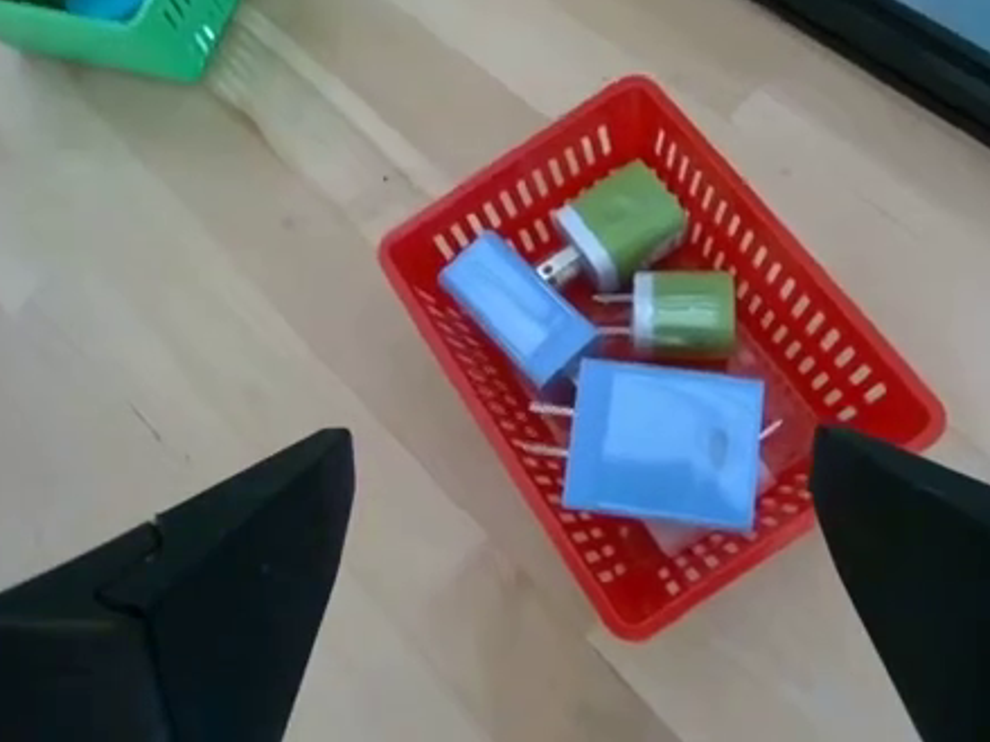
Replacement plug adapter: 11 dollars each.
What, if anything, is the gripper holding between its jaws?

The gripper isn't holding anything between its jaws.

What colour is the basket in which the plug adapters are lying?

Bright red

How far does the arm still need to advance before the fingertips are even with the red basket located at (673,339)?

roughly 141 mm

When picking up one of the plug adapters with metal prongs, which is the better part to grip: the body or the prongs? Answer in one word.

Body

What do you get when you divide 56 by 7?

Dividing 56 by 7 gives 8.

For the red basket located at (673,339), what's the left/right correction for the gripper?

right: 41 mm

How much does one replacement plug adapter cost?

One replacement plug adapter costs 11 dollars.

